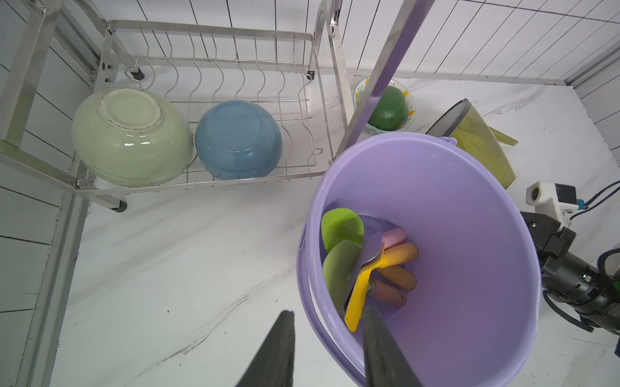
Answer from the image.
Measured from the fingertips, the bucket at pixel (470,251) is 23.2 cm away.
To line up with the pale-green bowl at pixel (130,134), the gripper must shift left.
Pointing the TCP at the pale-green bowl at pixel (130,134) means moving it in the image up.
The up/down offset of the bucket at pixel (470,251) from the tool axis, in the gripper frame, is 8.0 cm down.
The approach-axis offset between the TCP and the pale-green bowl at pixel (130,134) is 16.0 cm.
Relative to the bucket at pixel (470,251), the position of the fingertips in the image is lower.
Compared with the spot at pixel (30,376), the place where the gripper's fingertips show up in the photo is higher.
